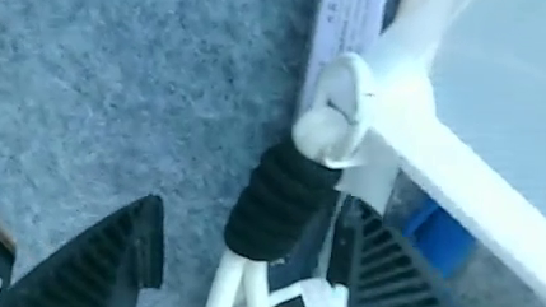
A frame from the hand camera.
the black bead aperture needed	1.6 centimetres
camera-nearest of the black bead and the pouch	the black bead
